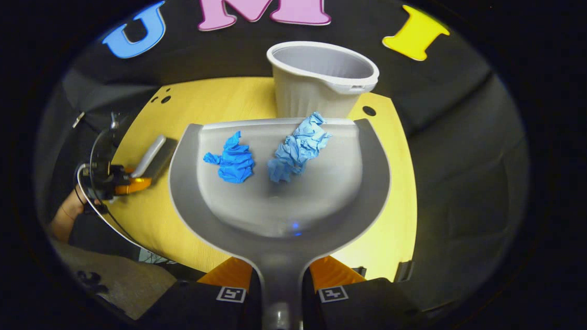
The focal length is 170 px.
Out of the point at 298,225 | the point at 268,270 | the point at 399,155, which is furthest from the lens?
the point at 399,155

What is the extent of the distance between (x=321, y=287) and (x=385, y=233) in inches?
11.11

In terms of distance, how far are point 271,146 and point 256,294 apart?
14.9cm

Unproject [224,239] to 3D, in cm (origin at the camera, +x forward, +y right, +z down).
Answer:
(11.0, -5.3, 6.6)

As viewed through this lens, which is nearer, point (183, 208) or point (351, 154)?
point (183, 208)

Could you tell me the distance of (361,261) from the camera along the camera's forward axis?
252mm

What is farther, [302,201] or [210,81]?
[210,81]

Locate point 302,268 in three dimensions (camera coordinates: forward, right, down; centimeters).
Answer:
(8.9, 0.8, 7.7)

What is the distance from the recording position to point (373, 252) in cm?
26.0

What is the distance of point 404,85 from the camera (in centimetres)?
33.1

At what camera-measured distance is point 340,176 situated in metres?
0.162

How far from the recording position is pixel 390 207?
0.298 metres

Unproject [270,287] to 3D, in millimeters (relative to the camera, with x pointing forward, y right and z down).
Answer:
(73, -12, 83)

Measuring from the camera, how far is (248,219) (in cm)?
14.2

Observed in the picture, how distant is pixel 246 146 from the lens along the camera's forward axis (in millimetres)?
165

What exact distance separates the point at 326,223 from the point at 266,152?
9.8 centimetres

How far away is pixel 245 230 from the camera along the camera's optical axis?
136 mm

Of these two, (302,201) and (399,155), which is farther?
(399,155)

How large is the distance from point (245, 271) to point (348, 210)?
0.105 m

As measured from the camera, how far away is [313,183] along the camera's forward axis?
0.161 m

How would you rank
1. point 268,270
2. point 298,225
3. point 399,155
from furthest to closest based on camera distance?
point 399,155 > point 298,225 > point 268,270

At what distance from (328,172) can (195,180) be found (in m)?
0.136

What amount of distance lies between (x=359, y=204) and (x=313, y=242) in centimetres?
5.5
